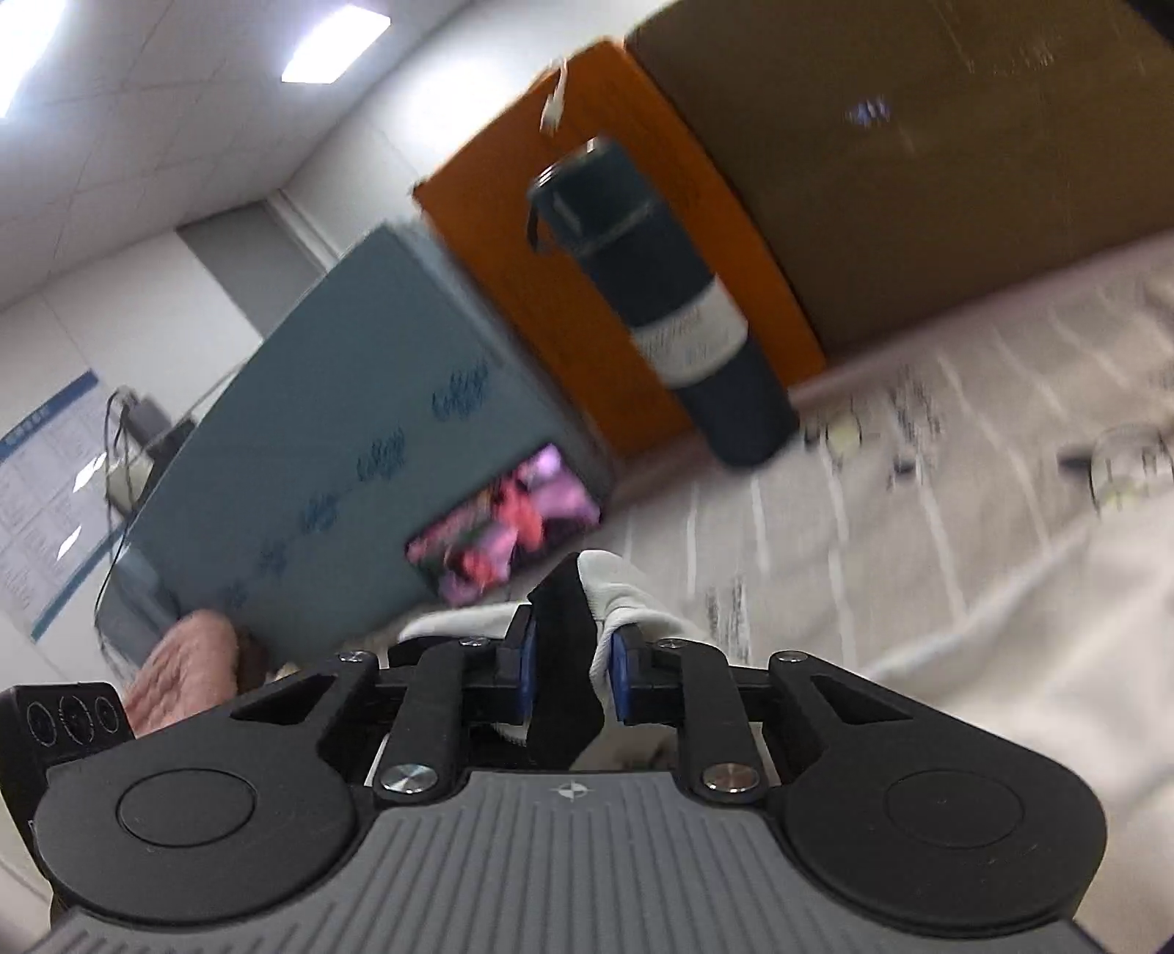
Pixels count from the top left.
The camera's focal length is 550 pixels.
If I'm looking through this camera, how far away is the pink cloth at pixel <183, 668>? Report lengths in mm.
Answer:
Roughly 426 mm.
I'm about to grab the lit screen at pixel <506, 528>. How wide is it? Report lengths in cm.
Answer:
Roughly 6.7 cm.
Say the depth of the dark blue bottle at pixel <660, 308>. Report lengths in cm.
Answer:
Roughly 29.7 cm.
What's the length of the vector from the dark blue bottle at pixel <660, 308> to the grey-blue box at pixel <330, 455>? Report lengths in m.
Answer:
Roughly 0.290 m.
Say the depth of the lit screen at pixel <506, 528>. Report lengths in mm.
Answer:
Roughly 433 mm.
